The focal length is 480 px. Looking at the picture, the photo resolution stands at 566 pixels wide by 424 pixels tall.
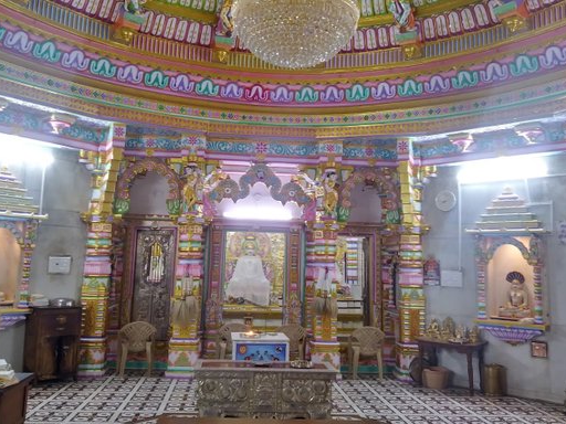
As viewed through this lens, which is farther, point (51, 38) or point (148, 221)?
point (148, 221)

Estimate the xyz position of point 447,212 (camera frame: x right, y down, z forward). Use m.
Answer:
(2.97, 0.01, 8.73)

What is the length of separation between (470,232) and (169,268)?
218 inches

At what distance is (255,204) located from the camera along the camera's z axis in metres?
9.39

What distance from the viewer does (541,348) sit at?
7.59m

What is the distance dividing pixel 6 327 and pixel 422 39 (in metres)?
8.15

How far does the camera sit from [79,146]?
26.8 ft

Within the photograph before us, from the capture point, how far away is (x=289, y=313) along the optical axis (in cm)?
915

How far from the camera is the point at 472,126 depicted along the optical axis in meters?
7.70

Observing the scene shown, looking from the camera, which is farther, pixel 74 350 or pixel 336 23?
pixel 74 350

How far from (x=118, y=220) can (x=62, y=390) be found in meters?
2.95

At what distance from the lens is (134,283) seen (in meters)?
9.08

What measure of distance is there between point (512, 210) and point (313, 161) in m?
3.49

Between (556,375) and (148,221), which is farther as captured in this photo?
(148,221)

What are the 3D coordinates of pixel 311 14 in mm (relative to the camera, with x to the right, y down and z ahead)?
(249, -1755, 4242)

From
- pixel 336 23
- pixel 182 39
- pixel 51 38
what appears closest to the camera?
pixel 336 23

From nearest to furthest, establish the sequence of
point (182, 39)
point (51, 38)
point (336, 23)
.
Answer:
point (336, 23) → point (51, 38) → point (182, 39)

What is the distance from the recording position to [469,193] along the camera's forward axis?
28.1 feet

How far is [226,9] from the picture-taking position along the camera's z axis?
7.72m

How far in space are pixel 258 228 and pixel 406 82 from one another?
3798 mm

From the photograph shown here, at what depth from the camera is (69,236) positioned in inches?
323

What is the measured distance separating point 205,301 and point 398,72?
5.45 meters

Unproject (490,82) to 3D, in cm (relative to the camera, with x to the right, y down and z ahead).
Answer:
(321, -201, 749)
